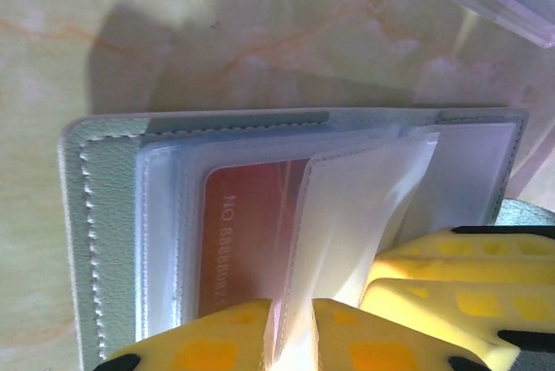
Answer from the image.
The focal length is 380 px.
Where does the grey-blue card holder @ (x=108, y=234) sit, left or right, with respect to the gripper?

left

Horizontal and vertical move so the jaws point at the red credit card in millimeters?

left: 11 millimeters; up: 17 millimeters

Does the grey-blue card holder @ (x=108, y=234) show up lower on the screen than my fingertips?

no

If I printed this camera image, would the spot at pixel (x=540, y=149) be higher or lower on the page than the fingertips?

higher

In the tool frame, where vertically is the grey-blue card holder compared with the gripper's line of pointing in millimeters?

up: 26 millimeters

